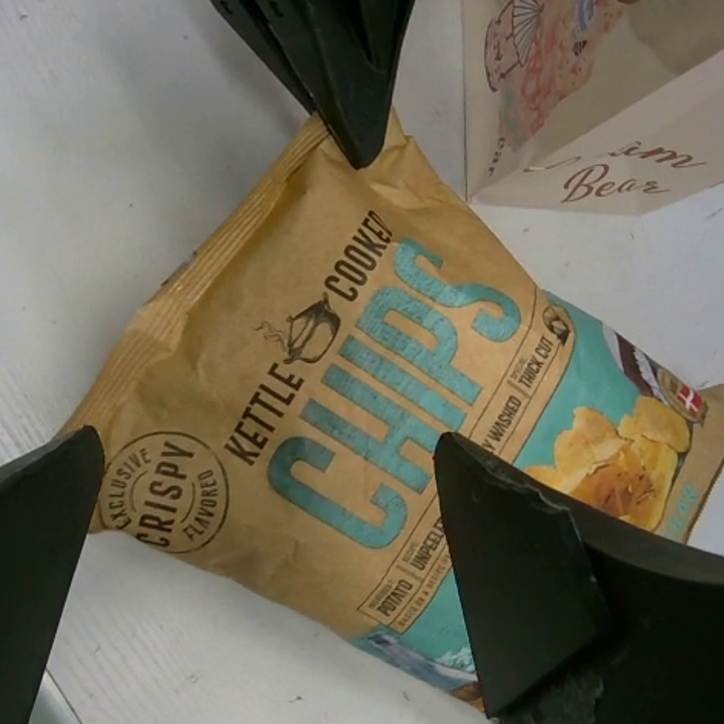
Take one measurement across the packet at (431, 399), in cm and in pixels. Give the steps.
Physical size ≈ 15.8 cm
Endpoints: (280, 600), (526, 273)
Apparent size = √((526 - 280)² + (600 - 273)²) = 409 px
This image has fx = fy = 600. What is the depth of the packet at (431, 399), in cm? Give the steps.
Depth = focal length × physical size / apparent size = 600 × 15.8 / 409 = 23.2 cm
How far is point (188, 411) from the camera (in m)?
0.21
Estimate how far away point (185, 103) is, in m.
0.28
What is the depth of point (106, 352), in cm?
27.0
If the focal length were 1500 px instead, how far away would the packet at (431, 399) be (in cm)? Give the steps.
Depth = focal length × physical size / apparent size = 1500 × 15.8 / 409 = 57.9 cm
